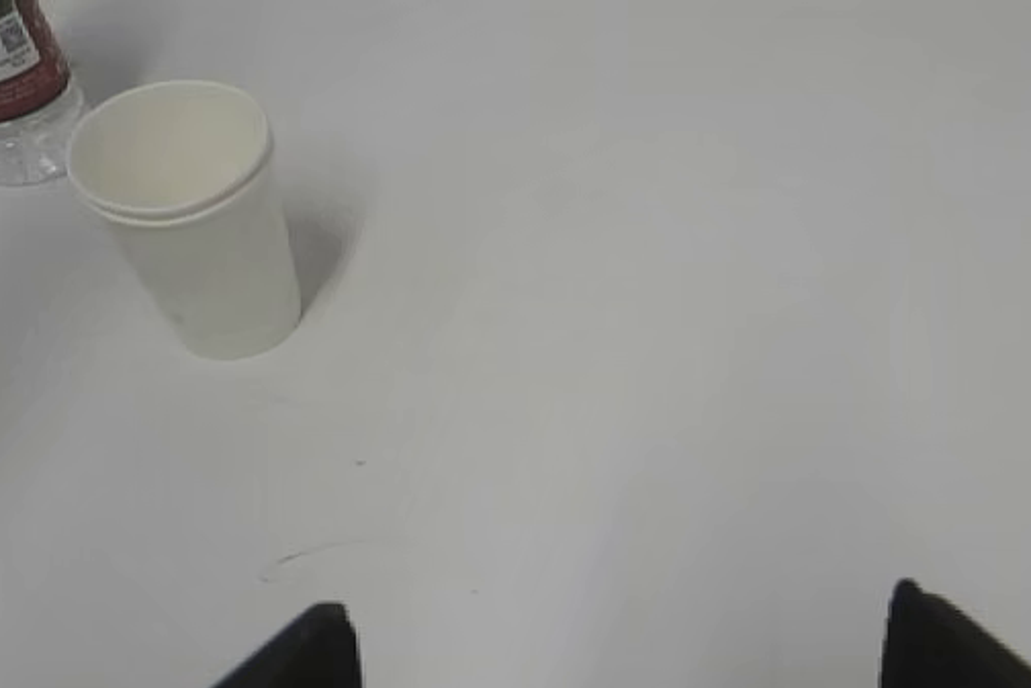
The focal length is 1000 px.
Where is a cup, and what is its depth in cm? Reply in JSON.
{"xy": [170, 158], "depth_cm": 38.5}
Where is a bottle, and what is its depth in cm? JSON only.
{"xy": [29, 107], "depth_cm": 44.6}
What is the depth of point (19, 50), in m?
0.432
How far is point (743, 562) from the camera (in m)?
0.359
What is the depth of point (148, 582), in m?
0.349
